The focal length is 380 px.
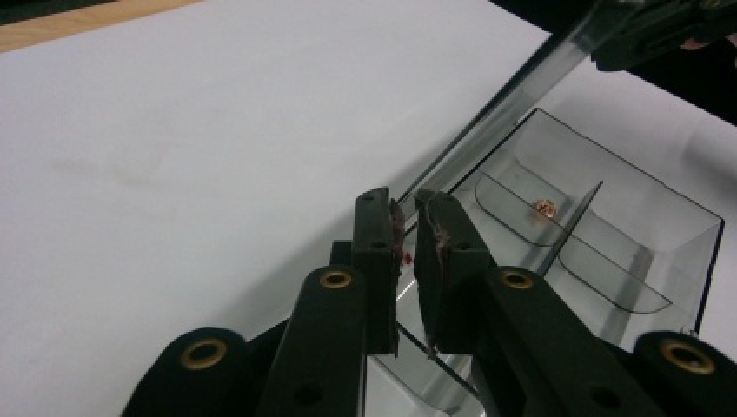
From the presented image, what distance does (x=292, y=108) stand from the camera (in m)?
0.27

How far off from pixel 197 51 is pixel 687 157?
0.42 metres

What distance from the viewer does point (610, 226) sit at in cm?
25.3

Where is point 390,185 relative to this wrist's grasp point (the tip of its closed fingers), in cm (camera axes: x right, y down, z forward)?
(0.4, -2.3, 13.1)

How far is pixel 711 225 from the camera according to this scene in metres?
0.21

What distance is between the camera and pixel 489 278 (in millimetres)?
73

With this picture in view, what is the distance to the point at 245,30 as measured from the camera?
1.072 ft

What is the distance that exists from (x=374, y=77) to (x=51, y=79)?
0.23m

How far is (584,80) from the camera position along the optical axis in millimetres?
371

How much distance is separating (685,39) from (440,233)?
0.20 meters

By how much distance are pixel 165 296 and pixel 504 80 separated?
323 millimetres

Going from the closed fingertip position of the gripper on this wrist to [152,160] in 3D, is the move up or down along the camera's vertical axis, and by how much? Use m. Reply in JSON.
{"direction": "up", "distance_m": 0.036}

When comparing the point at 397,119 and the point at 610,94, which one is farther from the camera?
the point at 610,94

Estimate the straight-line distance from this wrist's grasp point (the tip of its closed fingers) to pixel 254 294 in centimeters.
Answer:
10.4

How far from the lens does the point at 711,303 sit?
0.23m

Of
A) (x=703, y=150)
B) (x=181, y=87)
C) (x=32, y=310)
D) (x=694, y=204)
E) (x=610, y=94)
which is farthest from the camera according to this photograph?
(x=610, y=94)

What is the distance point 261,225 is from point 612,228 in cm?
22.8

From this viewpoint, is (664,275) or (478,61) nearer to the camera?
(664,275)

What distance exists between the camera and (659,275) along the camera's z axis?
0.23m

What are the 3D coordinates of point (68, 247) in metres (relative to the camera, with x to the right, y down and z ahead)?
(-0.148, 0.019, 0.185)

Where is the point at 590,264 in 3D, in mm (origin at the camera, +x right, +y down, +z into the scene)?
(134, 34, 228)

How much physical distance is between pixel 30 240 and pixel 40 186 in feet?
0.12

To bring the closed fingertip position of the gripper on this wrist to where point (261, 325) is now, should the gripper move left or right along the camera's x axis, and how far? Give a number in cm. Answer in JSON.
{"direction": "left", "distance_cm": 6.0}

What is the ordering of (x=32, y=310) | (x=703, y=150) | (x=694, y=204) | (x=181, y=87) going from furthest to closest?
1. (x=703, y=150)
2. (x=181, y=87)
3. (x=694, y=204)
4. (x=32, y=310)

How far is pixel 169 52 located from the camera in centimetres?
29.1

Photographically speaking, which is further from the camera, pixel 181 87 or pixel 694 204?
pixel 181 87

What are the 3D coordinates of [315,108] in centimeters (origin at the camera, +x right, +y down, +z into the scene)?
(-3.9, -7.4, 27.8)
